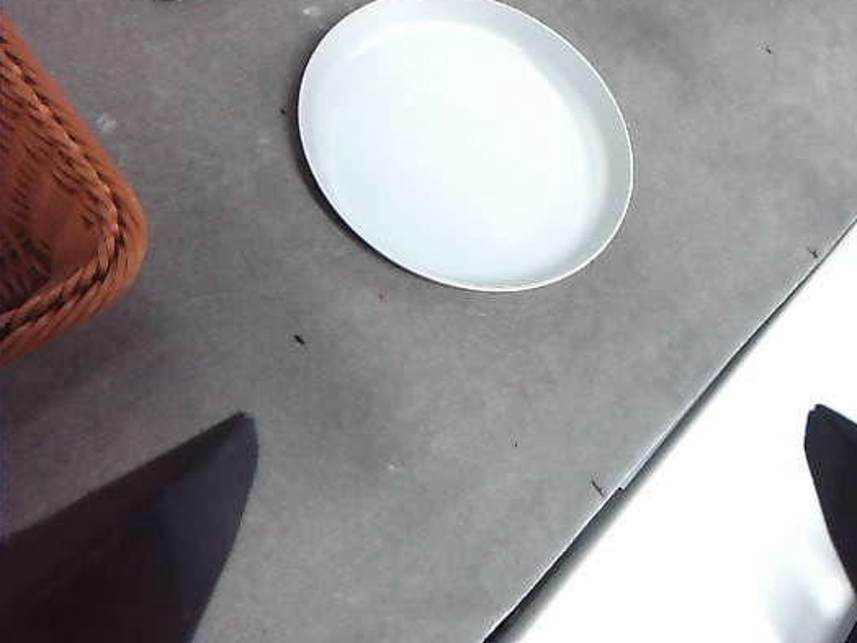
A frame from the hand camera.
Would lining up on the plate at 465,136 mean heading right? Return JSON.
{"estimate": false}
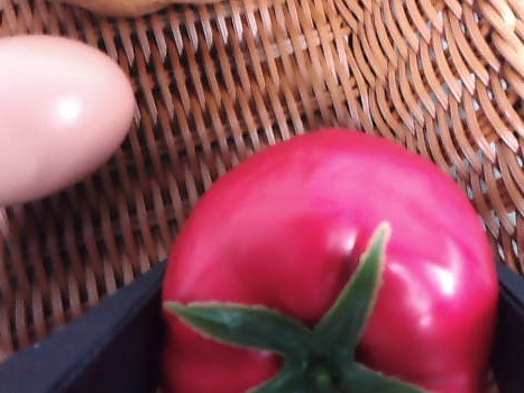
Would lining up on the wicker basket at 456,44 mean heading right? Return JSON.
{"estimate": true}
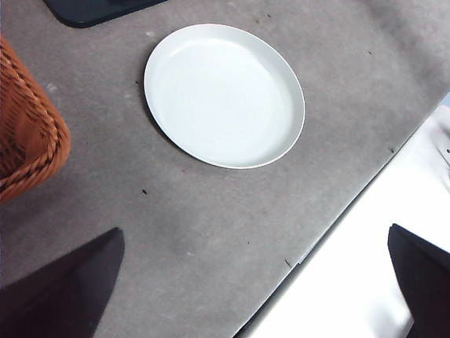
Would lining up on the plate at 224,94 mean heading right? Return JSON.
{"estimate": false}
